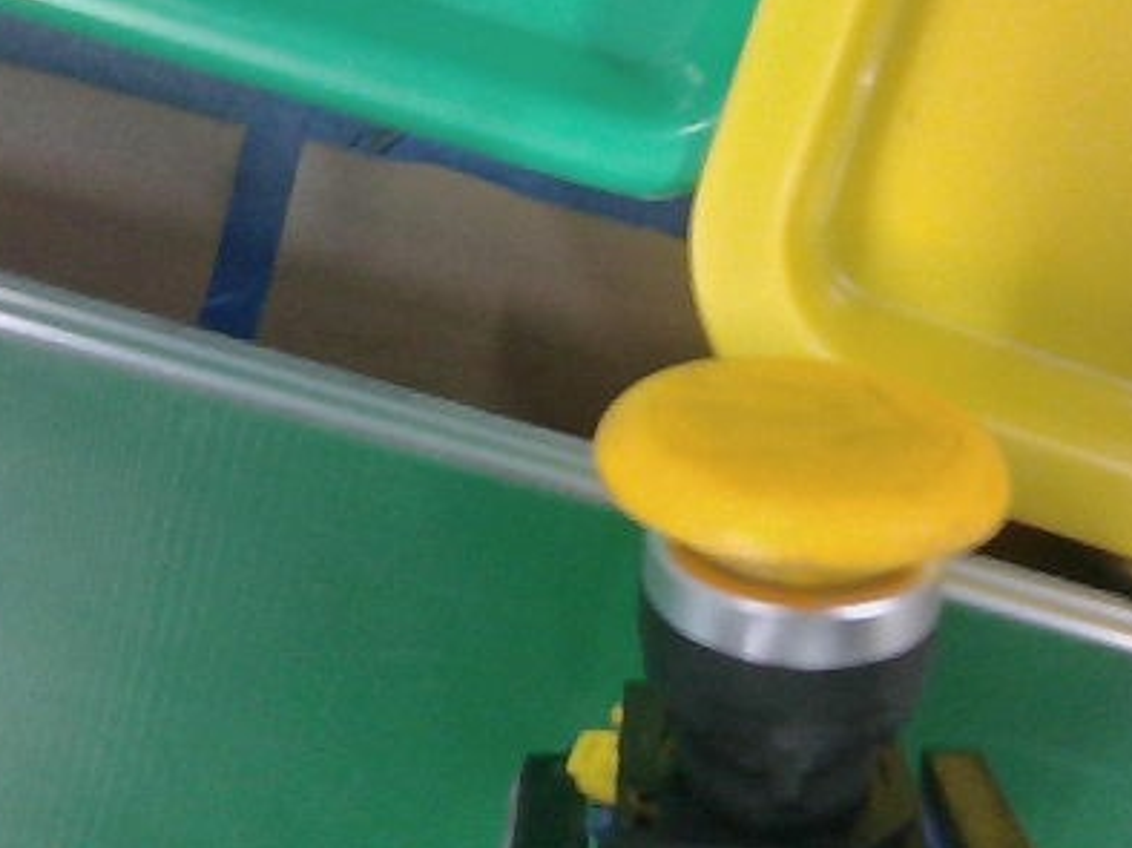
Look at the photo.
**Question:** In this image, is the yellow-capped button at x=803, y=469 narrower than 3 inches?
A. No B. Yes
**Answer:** B. Yes

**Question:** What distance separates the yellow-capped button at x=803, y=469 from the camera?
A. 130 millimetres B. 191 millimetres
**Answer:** A. 130 millimetres

